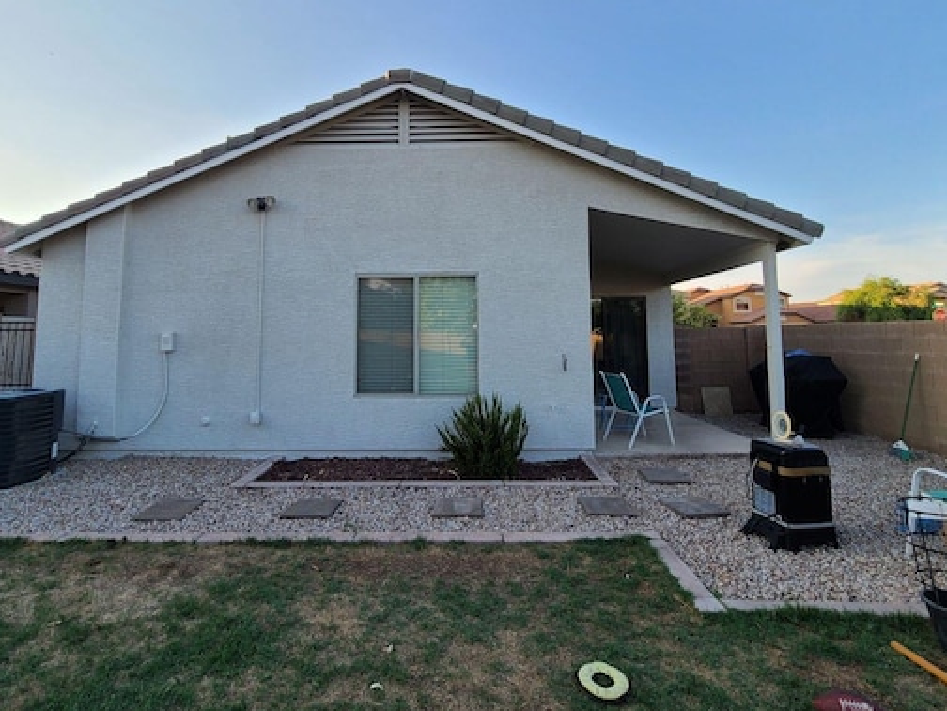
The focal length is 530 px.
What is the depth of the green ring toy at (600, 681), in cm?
240.4
